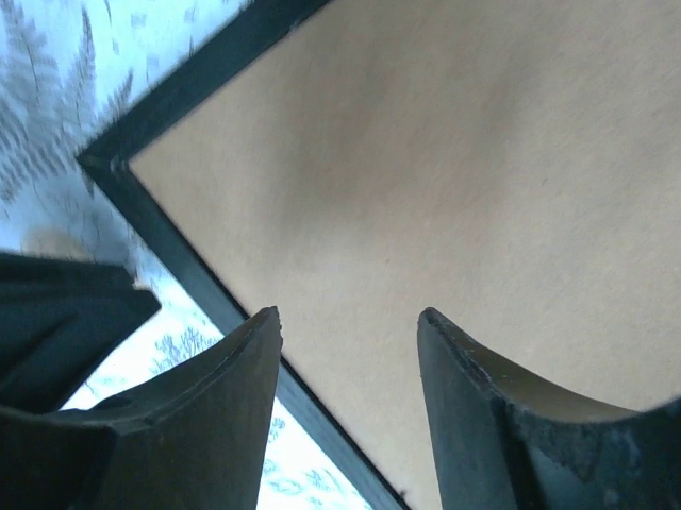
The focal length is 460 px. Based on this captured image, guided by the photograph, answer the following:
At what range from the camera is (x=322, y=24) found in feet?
0.576

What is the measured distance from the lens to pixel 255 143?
0.644ft

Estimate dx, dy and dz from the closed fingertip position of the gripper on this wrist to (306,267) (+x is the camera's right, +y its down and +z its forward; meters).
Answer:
(-0.018, -0.014, 0.066)

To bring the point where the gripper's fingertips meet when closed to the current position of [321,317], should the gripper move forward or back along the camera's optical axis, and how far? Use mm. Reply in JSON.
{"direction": "forward", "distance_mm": 76}

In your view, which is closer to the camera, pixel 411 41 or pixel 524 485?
pixel 524 485

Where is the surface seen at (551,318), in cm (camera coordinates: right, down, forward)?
(9.5, 2.8, 20.4)

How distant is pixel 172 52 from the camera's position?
0.186 meters

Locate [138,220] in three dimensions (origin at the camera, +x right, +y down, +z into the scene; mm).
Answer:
(-93, -16, 213)

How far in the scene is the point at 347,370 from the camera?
0.234 metres

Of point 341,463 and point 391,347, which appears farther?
point 341,463

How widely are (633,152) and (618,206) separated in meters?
0.022

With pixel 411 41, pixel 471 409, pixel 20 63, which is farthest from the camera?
pixel 20 63

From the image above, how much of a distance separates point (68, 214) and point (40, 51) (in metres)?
0.071

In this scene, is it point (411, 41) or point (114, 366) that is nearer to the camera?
point (411, 41)

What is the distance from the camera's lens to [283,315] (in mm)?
227

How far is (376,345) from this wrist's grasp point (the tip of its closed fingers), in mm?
83

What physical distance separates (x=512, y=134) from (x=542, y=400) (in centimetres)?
13.3

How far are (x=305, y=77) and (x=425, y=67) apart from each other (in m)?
0.047

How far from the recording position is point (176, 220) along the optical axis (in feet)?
0.703

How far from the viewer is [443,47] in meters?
0.173

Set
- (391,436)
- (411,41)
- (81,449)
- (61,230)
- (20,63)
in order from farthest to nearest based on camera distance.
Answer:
(391,436), (61,230), (20,63), (411,41), (81,449)

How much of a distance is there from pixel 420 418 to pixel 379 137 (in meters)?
0.147

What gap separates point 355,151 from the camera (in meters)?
0.193

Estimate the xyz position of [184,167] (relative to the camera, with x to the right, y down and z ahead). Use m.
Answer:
(-0.069, -0.039, 0.204)

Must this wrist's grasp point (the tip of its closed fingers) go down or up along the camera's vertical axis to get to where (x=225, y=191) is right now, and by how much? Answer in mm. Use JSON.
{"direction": "up", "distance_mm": 48}

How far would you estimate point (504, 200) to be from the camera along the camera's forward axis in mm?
188

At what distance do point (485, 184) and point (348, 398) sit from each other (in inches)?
5.14
